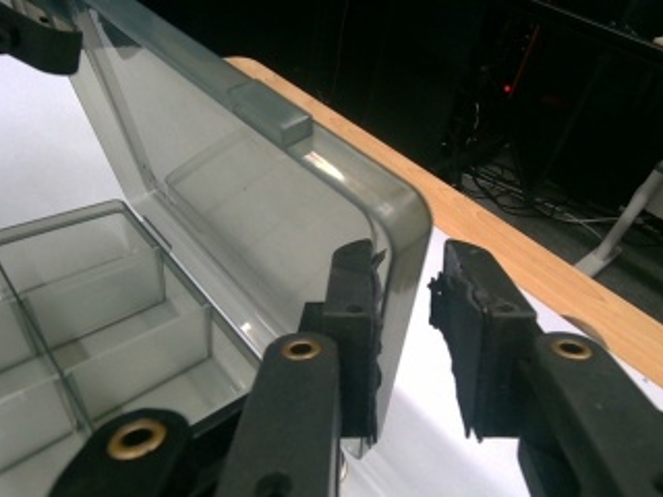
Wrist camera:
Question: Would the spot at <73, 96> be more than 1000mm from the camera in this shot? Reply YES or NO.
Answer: NO

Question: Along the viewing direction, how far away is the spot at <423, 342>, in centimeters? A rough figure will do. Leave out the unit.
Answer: 28

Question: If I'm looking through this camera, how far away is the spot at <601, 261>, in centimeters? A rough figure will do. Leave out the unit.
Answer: 147

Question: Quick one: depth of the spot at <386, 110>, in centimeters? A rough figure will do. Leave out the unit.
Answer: 153

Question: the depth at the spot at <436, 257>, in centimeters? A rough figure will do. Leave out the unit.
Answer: 34

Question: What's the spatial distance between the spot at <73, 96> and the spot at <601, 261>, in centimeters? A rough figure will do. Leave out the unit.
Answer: 157

